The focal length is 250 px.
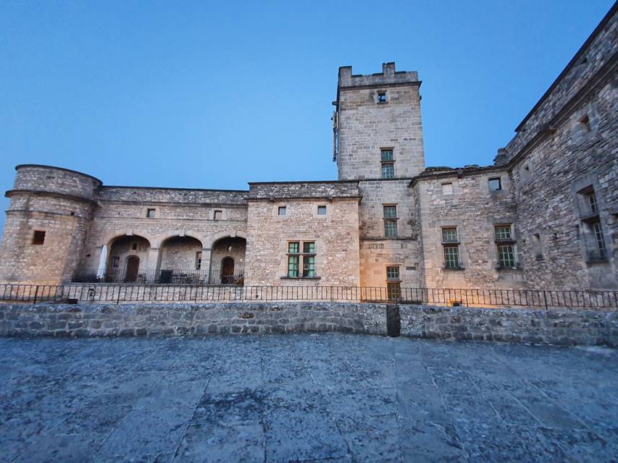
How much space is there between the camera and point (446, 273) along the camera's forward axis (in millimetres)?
11515

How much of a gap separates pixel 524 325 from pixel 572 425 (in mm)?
3333

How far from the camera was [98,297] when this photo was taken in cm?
1284

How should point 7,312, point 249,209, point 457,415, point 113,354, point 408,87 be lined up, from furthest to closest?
point 408,87, point 249,209, point 7,312, point 113,354, point 457,415

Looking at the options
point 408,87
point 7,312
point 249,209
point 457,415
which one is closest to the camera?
point 457,415

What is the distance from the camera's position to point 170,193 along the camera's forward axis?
1628cm

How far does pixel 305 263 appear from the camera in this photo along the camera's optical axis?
12.7 m

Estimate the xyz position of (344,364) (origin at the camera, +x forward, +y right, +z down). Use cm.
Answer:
(389, 56, 208)

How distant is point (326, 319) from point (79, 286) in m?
14.1

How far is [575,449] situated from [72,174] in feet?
68.7

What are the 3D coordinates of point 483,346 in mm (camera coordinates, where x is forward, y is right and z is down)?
(4899, 3465, 2269)

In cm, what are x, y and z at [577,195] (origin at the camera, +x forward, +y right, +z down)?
(800, 876, -117)

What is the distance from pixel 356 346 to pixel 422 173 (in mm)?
10920

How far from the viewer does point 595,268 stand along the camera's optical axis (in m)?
7.44

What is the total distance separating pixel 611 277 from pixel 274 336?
9.47 m

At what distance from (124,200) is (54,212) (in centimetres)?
321

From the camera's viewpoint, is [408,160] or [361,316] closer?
[361,316]

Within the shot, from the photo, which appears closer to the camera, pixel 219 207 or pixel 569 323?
pixel 569 323

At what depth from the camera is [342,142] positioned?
16.1 m

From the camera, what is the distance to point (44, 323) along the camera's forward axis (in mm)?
5268

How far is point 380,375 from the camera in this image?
11.6 ft

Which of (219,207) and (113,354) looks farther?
(219,207)

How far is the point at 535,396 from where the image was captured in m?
2.96
